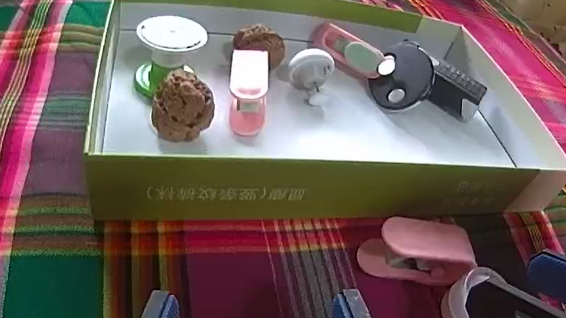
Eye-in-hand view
- How wide is the walnut at (x=180, y=104), for grasping purposes in mm?
= 27
- If I'm looking through this camera, how far away is the green box at (x=380, y=172) in mm?
= 164
- Length of the straight line joining the green box at (x=380, y=172) and the walnut at (x=180, y=104) in mm?
= 84
